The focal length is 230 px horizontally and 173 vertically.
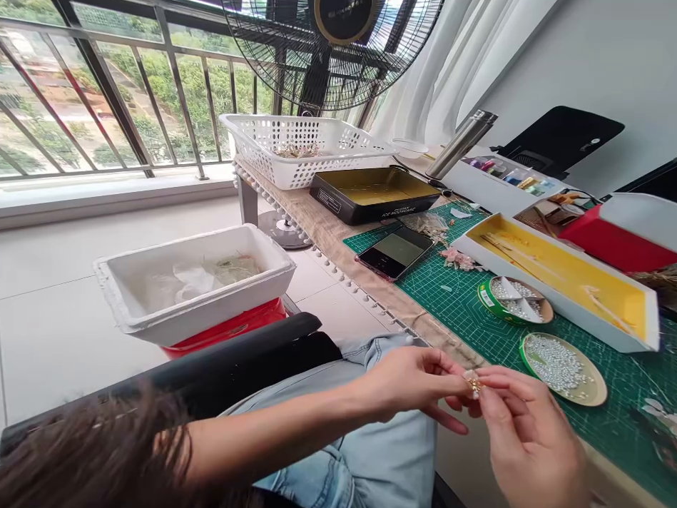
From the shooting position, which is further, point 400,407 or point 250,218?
point 250,218

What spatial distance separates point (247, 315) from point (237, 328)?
0.05 metres

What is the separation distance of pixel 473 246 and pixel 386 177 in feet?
1.01

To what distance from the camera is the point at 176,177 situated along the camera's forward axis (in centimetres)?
130.4

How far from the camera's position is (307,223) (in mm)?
425

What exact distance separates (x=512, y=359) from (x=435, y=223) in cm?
32.7

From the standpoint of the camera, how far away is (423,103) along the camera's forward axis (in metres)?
1.60

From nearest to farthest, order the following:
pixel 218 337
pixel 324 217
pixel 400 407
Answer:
pixel 400 407 < pixel 324 217 < pixel 218 337

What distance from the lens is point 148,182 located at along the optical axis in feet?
4.08

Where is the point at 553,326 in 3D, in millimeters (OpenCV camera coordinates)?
(339, 151, 380)

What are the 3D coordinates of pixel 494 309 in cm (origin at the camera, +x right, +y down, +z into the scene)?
(23.6, 11.2, 35.9)

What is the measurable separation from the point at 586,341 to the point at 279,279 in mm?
542

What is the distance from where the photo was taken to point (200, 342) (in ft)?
1.54

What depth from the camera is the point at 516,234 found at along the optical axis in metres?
0.56

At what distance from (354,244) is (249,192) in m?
0.43

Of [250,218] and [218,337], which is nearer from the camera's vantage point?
[218,337]

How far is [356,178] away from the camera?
1.974ft

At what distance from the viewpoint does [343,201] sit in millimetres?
402

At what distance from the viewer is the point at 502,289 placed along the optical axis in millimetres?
394

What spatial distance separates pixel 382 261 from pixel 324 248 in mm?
114

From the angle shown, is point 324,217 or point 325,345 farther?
point 325,345

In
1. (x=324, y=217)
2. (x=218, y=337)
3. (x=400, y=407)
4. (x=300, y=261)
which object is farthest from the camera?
(x=300, y=261)

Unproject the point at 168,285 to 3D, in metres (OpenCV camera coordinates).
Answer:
(-0.320, 0.080, 0.400)
